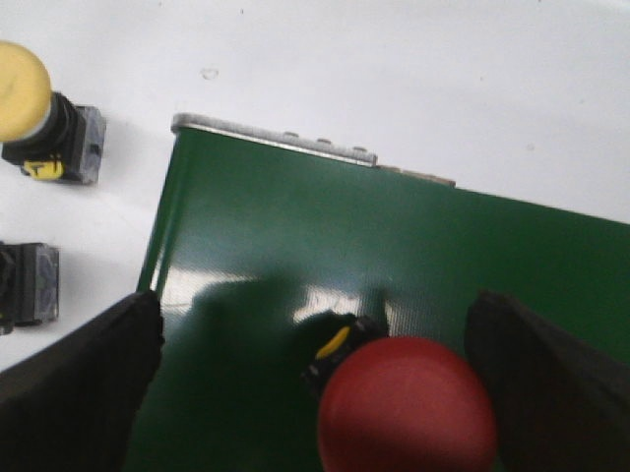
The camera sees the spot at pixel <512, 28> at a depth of 11.0 in.
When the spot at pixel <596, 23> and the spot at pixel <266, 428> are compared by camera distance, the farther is the spot at pixel <596, 23>.
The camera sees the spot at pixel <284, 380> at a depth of 6.8 in.
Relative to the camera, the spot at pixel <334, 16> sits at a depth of 10.7 in.
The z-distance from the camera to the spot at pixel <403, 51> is 10.7 in.
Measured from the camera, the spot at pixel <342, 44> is 10.6 in away.
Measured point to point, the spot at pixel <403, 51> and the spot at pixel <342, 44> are 1.4 in apart.
